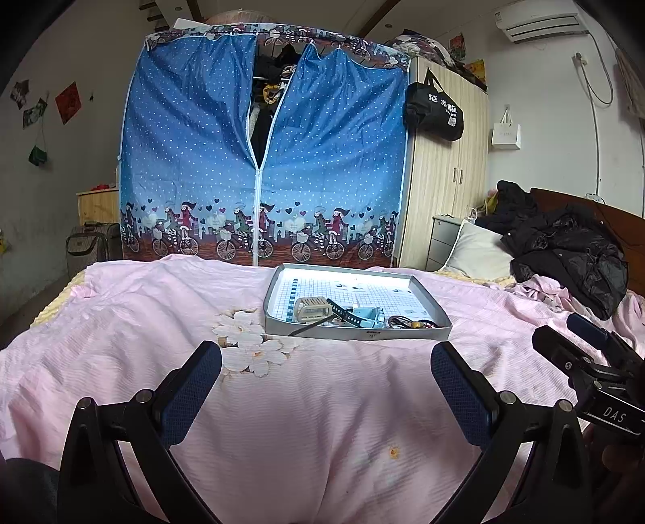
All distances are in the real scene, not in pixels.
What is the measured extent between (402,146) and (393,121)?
155 millimetres

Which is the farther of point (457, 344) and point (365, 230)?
point (365, 230)

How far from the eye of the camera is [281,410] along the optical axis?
0.792 feet

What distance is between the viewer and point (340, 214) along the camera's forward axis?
1195 mm

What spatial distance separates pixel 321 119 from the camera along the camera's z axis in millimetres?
1053

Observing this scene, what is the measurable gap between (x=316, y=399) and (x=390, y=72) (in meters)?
1.522

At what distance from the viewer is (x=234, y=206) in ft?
3.485

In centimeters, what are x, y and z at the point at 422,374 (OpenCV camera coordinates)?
(14.7, 15.4, 32.8)

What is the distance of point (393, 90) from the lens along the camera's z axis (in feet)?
3.451

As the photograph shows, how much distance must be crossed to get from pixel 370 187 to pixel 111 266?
114.9 centimetres

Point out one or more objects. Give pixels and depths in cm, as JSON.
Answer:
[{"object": "pink bedspread", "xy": [120, 322], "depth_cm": 29.2}]

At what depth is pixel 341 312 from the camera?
431 millimetres

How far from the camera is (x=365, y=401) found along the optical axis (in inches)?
10.60

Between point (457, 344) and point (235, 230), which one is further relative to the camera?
point (235, 230)

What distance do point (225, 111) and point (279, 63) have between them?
41.4 cm

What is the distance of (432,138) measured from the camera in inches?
48.68

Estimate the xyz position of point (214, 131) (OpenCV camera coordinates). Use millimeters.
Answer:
(-511, -654, 936)

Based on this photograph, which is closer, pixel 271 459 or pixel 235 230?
pixel 271 459
